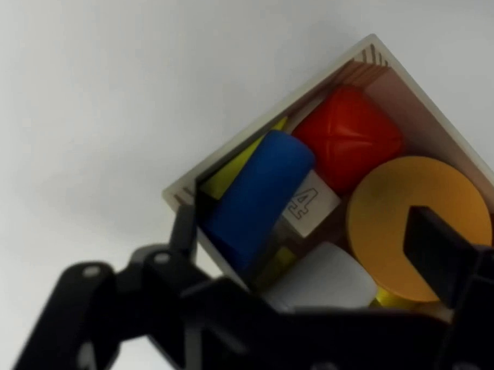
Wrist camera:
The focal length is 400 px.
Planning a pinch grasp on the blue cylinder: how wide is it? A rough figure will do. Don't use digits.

Three centimetres

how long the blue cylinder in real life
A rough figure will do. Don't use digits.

Six centimetres

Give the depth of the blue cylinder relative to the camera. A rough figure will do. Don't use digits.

Eighteen centimetres

